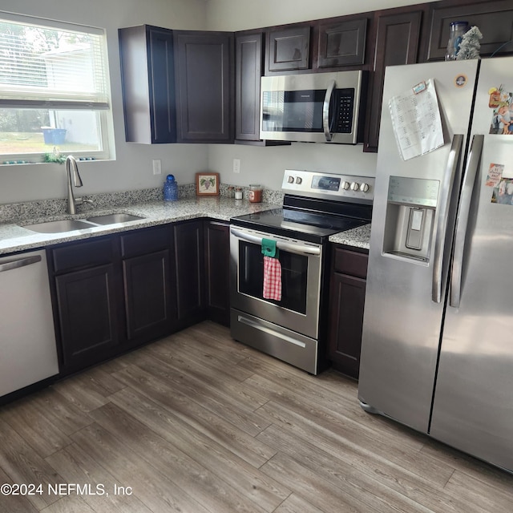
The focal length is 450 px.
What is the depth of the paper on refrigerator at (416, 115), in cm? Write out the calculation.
Edge pixels: (413, 87), (426, 154)
Physical size ≈ 30.2 cm
Size in the image = √((426 - 413)² + (154 - 87)²) = 68 px
Depth = focal length · physical size / size in the image = 450 · 30.2 / 68 = 199.9 cm
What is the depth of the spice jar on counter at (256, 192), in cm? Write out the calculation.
Edge pixels: (255, 184), (255, 203)
Physical size ≈ 15.3 cm
Size in the image = 203 - 184 = 19 px
Depth = focal length · physical size / size in the image = 450 · 15.3 / 19 = 362.4 cm
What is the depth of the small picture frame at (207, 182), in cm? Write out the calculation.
Edge pixels: (207, 172), (207, 196)
Physical size ≈ 21.6 cm
Size in the image = 196 - 172 = 24 px
Depth = focal length · physical size / size in the image = 450 · 21.6 / 24 = 405.0 cm
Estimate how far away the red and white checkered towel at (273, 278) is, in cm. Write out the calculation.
Edge pixels: (272, 257), (272, 300)
Physical size ≈ 27.5 cm
Size in the image = 300 - 257 = 43 px
Depth = focal length · physical size / size in the image = 450 · 27.5 / 43 = 287.8 cm
